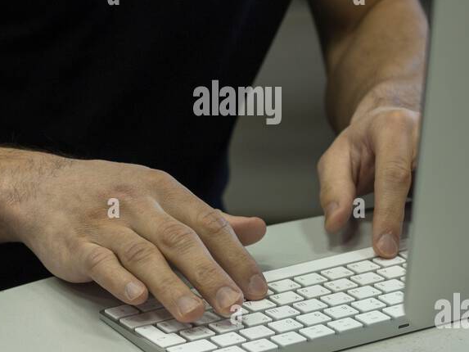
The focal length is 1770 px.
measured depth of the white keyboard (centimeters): 114
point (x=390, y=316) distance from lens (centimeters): 115
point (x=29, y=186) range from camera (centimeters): 124
